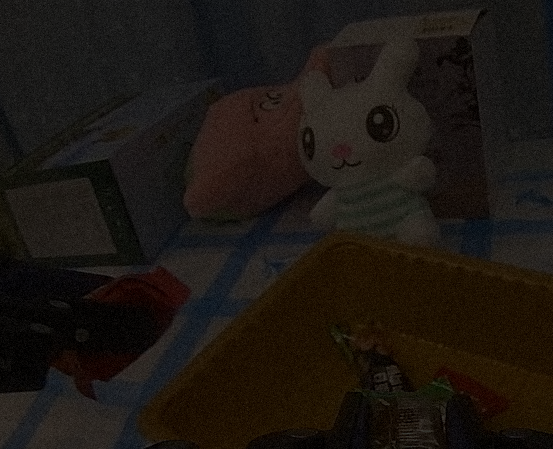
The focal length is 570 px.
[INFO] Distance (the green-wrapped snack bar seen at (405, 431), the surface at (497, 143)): 49.0 cm.
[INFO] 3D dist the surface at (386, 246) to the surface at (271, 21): 52.1 cm.
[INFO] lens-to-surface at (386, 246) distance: 40.4 cm.
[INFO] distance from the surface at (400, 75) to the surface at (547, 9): 28.0 cm.
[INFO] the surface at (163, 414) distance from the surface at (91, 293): 13.5 cm.
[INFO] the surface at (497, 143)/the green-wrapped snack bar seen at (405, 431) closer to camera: The green-wrapped snack bar seen at (405, 431).
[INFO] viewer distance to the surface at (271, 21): 81.2 cm.
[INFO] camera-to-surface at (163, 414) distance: 33.1 cm.
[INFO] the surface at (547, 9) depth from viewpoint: 59.4 cm.
